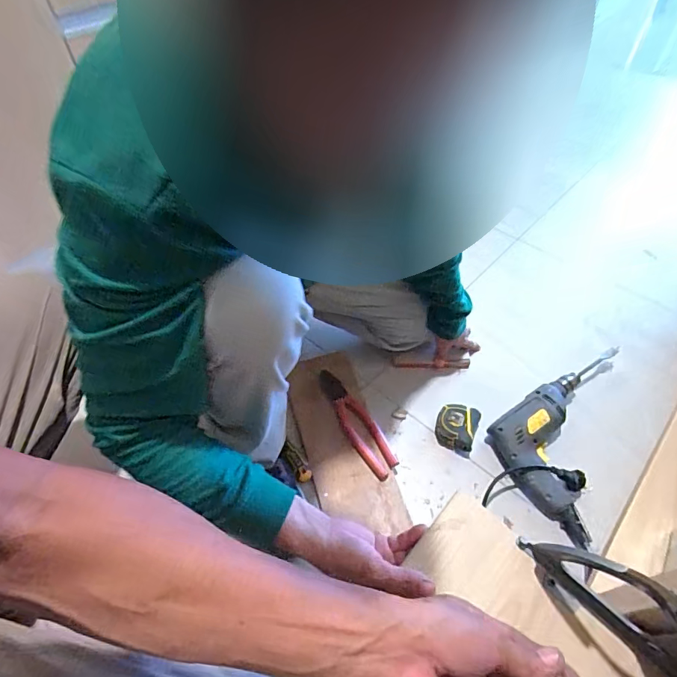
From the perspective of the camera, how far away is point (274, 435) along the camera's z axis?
568 mm

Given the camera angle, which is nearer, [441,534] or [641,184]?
[441,534]

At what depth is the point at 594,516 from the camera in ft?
2.23

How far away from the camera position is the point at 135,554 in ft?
0.90

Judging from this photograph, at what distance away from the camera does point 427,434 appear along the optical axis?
0.78 meters

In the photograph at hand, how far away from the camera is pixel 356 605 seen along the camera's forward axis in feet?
0.97

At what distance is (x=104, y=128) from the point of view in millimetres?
276

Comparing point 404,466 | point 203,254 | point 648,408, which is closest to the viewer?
point 203,254

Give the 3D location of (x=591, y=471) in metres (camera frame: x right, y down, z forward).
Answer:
(0.435, 0.229, 0.741)

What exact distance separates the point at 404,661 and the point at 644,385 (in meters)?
0.80

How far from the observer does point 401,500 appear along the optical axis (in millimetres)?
676

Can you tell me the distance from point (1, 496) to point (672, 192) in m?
1.42

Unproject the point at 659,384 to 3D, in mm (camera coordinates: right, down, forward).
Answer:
(632, 91, 850)

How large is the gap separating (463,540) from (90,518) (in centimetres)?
34.4

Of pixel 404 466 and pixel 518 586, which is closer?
pixel 518 586

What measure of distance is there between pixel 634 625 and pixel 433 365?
525mm

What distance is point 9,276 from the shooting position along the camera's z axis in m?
0.85

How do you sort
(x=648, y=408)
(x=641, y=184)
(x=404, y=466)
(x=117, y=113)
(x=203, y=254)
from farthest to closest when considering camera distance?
(x=641, y=184)
(x=648, y=408)
(x=404, y=466)
(x=203, y=254)
(x=117, y=113)

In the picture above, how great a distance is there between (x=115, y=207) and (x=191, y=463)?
244mm

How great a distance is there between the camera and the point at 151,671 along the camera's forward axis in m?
0.43

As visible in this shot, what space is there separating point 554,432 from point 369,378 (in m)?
0.34

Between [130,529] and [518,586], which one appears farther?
[518,586]

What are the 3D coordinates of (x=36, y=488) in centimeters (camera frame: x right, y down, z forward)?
(-18.6, 9.2, 26.6)
